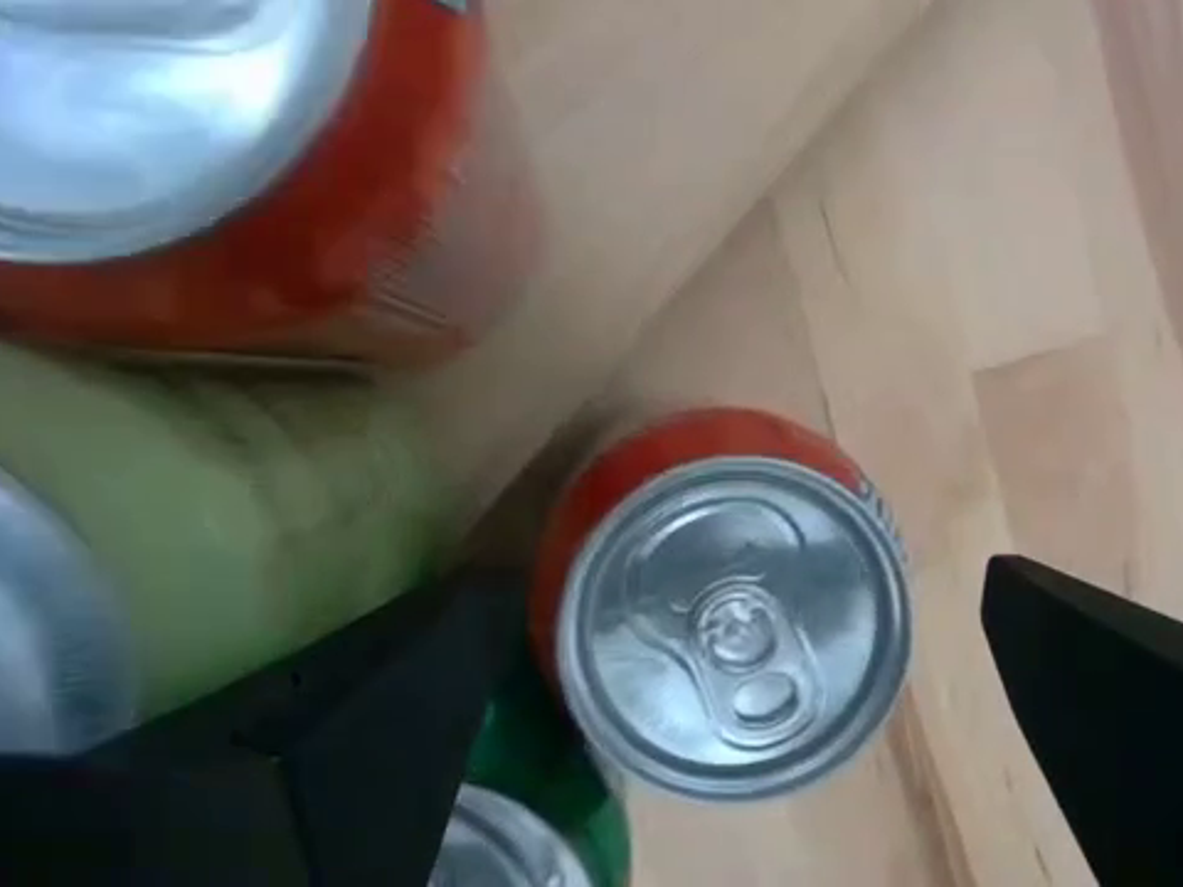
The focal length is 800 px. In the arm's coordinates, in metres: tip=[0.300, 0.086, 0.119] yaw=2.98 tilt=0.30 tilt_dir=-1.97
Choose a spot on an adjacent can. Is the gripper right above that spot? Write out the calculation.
Adjacent can: at (723, 624)
Going straight down, the gripper lands at: (748, 572)
Gap right in the image: about -0.003 m
Gap up in the image: about -0.008 m
Image right, in the arm's axes = (cos(yaw), sin(yaw)) = (cos(2.98), sin(2.98)) = (-0.987, 0.161)
Image up, in the arm's axes = (-sin(yaw), cos(yaw)) = (-0.161, -0.987)
Move = gap right * image right + gap up * image up = -0.003 * (-0.987, 0.161) + (-0.008) * (-0.161, -0.987) = (0.004, 0.007) m
Target = tip + move = (0.300, 0.086) + (0.004, 0.007) = (0.304, 0.093) m
Length of the move = sqrt(0.004^2 + 0.007^2) = 0.008 m
Lined up (within 0.02 m)? 0.008 < 0.02, so yes
